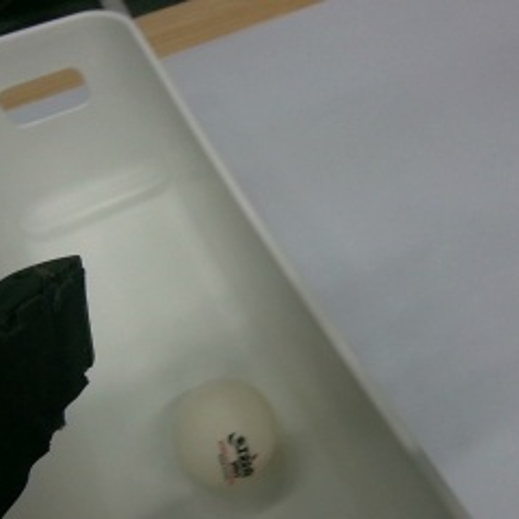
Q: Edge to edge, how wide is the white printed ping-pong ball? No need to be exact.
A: 4 cm
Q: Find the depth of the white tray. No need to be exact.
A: 27 cm
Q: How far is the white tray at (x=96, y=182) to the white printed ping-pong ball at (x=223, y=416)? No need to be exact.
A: 17 cm
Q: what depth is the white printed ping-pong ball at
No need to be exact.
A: 17 cm
